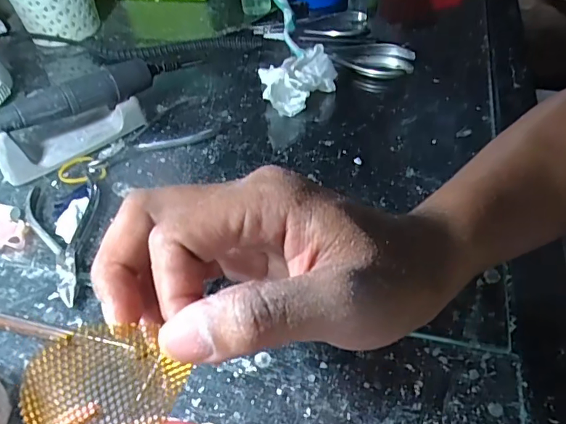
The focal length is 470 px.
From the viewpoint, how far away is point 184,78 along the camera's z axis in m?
0.46

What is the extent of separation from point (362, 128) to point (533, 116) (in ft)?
0.47

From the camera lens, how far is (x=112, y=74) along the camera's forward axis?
1.285 ft

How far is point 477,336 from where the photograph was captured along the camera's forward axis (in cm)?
25.9

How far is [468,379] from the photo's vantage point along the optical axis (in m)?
0.24

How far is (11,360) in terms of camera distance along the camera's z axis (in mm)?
268

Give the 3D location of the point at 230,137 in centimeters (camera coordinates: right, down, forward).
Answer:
(-4.5, -6.4, 40.0)

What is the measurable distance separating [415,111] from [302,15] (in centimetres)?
23.3

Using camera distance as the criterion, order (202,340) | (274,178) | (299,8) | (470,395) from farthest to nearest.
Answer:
(299,8)
(470,395)
(274,178)
(202,340)

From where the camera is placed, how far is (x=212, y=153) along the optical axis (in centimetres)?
38.6

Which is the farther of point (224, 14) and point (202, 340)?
point (224, 14)

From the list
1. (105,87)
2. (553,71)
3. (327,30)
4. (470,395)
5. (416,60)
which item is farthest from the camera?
(553,71)

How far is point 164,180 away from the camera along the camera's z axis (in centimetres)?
37.0

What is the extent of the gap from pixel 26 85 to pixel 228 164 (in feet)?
0.87

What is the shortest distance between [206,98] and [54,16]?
23.1cm

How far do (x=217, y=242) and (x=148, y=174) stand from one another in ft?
0.78

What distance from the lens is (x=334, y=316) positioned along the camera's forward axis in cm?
14.1

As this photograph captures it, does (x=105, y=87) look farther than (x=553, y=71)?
No

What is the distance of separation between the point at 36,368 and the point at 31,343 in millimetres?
169

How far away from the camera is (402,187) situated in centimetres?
34.3

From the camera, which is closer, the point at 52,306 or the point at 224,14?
the point at 52,306

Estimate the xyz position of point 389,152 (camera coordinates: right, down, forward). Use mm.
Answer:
(84, -47, 368)

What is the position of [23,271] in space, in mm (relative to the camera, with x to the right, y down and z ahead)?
(-174, 40, 314)
